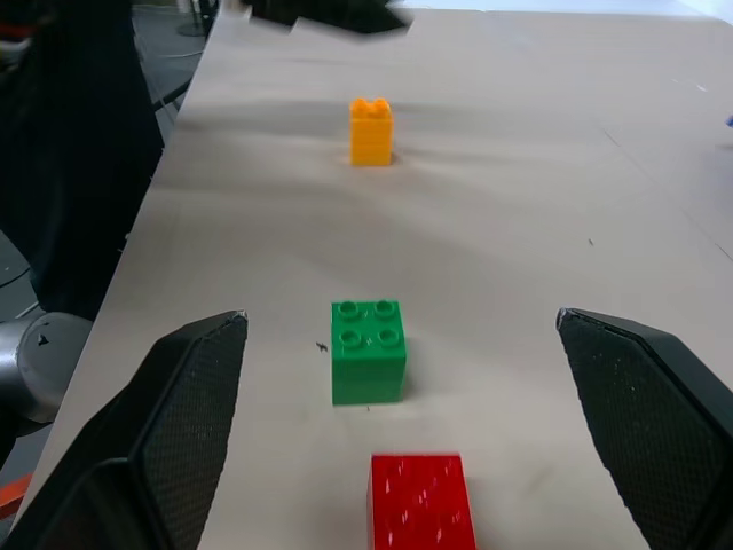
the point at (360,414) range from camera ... 197 millimetres
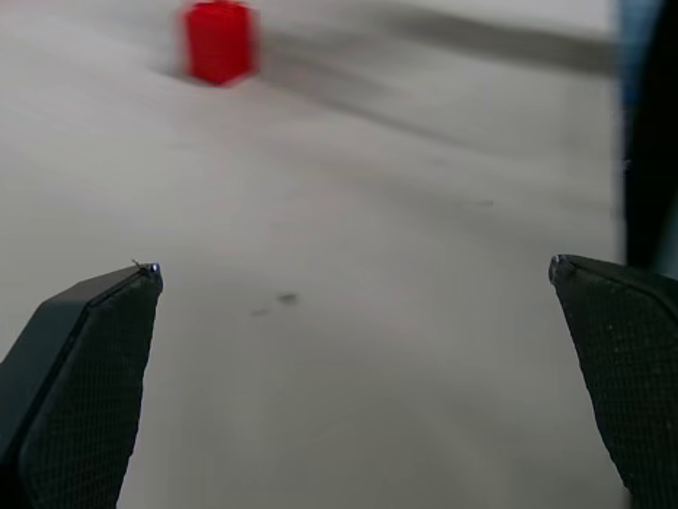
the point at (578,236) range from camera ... 251 millimetres
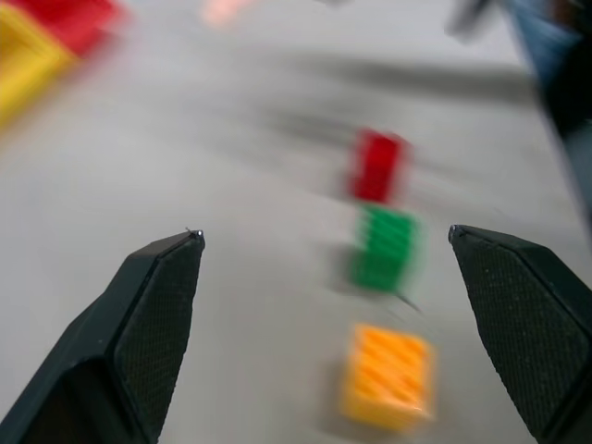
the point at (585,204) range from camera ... 250 millimetres
